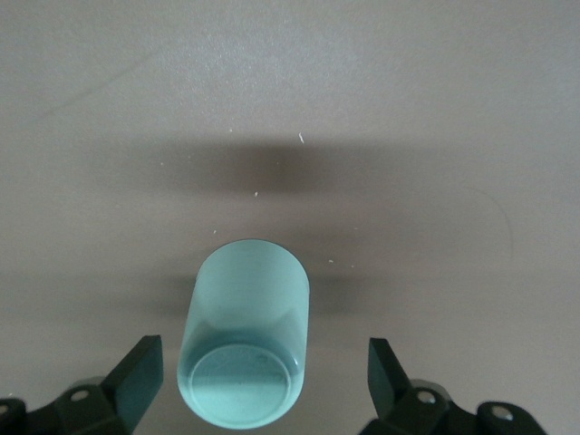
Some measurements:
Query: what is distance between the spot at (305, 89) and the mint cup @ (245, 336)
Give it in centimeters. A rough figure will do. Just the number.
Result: 13
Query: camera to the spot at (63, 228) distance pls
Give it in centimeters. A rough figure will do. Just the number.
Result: 21
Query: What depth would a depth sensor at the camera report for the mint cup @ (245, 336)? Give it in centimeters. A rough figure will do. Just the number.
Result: 15
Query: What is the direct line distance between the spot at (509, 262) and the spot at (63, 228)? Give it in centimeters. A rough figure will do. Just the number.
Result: 28
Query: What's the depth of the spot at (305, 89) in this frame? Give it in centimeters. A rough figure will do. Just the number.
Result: 19
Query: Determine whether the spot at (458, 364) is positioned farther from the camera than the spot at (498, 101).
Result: Yep.
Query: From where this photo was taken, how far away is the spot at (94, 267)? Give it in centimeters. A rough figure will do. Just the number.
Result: 22
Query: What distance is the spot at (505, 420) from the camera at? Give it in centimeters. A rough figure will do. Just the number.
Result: 9
